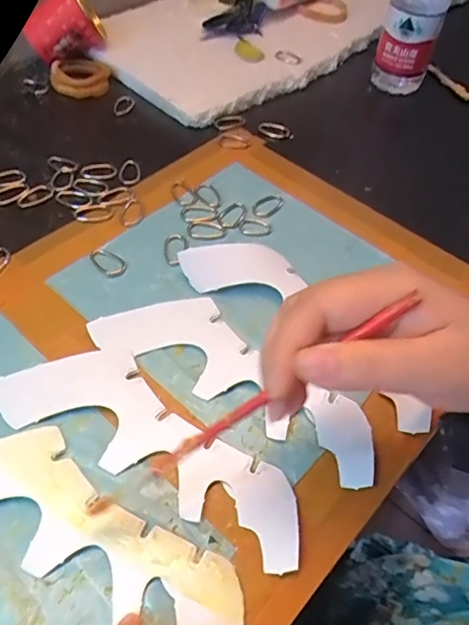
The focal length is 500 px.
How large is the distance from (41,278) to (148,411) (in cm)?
15.2

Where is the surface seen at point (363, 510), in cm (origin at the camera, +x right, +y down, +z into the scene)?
(7.7, 11.8, 29.9)

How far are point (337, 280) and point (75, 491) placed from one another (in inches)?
7.80

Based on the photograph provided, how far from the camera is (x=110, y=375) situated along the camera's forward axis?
346 mm

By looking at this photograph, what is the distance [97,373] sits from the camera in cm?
34.5

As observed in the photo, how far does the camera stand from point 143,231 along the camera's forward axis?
0.44 meters

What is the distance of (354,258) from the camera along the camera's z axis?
439 millimetres

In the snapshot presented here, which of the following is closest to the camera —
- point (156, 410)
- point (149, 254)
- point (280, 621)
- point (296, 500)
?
point (280, 621)

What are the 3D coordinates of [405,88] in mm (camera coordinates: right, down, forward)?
(219, -286, 642)

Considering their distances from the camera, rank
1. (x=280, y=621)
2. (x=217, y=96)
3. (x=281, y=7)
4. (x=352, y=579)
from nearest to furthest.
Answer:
(x=280, y=621) → (x=352, y=579) → (x=217, y=96) → (x=281, y=7)

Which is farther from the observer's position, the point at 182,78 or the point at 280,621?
the point at 182,78

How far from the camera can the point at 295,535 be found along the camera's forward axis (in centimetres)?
28.6

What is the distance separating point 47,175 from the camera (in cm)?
48.7

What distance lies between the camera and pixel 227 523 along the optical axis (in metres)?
0.29

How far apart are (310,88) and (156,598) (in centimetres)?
58.8

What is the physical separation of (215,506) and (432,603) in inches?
10.79

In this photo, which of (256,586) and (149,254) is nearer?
(256,586)

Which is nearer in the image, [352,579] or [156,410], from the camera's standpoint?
[156,410]

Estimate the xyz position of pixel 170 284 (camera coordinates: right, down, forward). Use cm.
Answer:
(-5.1, -2.2, 40.3)

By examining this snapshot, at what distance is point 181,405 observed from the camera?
339mm

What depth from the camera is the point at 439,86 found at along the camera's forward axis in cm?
65.8

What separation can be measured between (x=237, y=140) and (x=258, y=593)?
419 millimetres

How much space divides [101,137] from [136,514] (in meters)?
0.39
